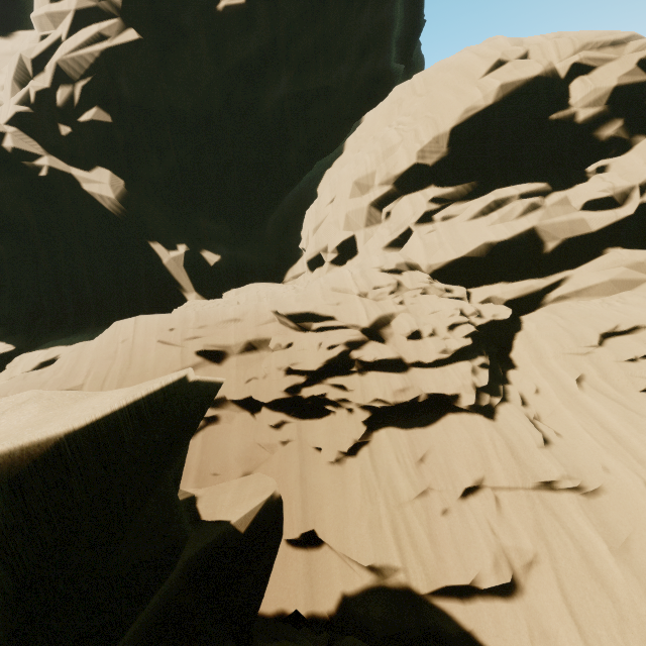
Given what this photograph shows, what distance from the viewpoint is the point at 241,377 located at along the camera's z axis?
11.7 m

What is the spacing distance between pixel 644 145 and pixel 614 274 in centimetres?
605

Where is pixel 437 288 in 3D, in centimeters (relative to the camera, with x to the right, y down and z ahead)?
(453, -138, 1278)

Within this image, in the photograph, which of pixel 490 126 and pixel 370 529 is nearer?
pixel 370 529

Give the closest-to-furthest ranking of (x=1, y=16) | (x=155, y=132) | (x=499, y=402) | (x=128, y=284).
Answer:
(x=499, y=402) < (x=128, y=284) < (x=155, y=132) < (x=1, y=16)

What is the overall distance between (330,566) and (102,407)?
809 cm

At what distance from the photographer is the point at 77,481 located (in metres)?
1.36

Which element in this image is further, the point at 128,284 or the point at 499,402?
the point at 128,284

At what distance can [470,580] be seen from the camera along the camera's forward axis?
6.59 metres

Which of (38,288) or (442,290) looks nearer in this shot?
(442,290)

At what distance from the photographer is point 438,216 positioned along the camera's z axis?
1380 centimetres

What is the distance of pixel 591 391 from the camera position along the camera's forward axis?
980 centimetres

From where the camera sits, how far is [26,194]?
18438 millimetres

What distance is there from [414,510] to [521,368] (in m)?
6.30

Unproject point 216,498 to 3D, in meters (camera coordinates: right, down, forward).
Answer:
(-1.76, 2.89, 5.32)

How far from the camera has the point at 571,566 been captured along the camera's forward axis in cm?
675

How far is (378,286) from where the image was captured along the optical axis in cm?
1248

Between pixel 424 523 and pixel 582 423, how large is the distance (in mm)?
5462

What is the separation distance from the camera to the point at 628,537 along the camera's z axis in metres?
6.86

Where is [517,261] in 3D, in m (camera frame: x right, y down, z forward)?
(7.84, -2.46, 13.03)

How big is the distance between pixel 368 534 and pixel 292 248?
1802cm

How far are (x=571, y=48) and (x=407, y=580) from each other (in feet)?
68.1

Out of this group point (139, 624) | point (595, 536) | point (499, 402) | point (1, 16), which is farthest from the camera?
point (1, 16)
